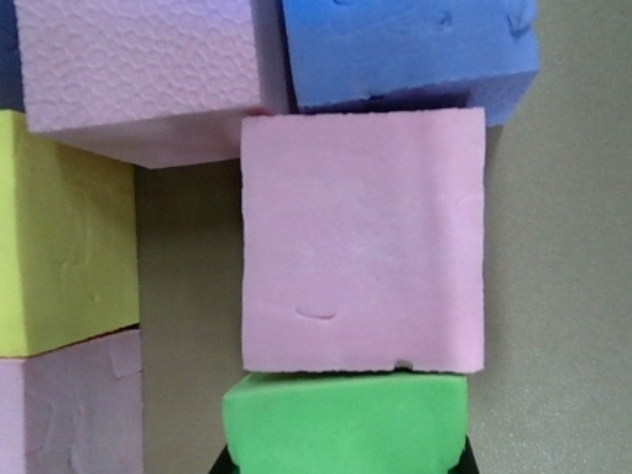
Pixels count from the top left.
1. Suppose the yellow block at pixel (24, 217) is moved to where the green block at pixel (345, 458) now sits. Which way does it go in the image, left or right?
Right.
2. Filling the blank in 'the pink block at pixel (365, 202) is to the ___ of the yellow block at pixel (24, 217)', which word makes it true, right or left?
Right.
3. If you rotated this photo by 180 degrees, would the pink block at pixel (365, 202) be the higher of the two, compared with the green block at pixel (345, 458)?
No.
